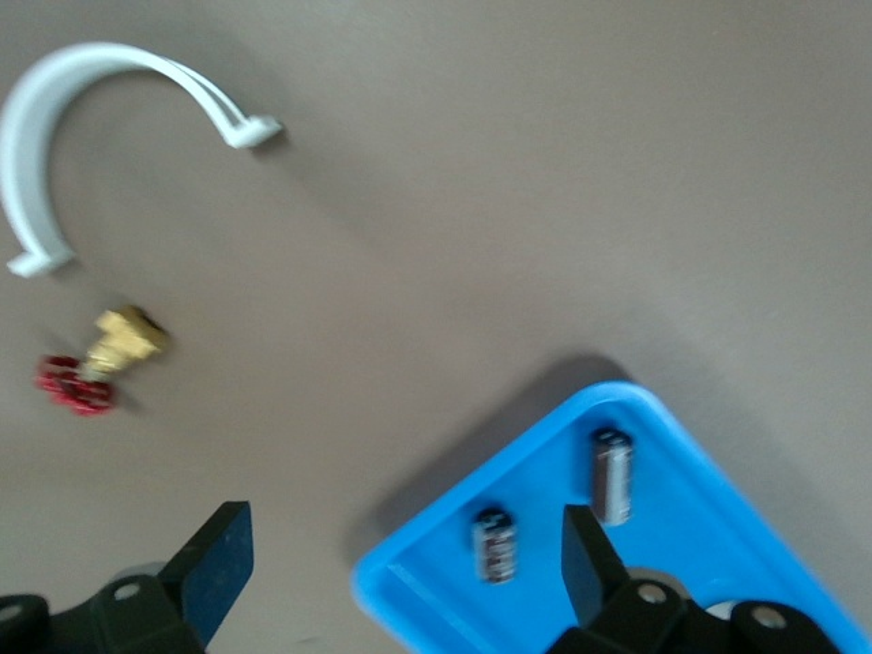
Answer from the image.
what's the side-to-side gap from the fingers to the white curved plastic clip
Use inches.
Left: 9 inches.

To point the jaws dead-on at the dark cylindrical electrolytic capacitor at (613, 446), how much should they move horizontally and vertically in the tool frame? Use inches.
Right: 5 inches and down: 1 inch.

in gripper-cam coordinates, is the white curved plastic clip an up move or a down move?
Up.

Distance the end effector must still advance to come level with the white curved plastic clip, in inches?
7 inches.

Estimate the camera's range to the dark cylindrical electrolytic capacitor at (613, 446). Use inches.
14 inches.

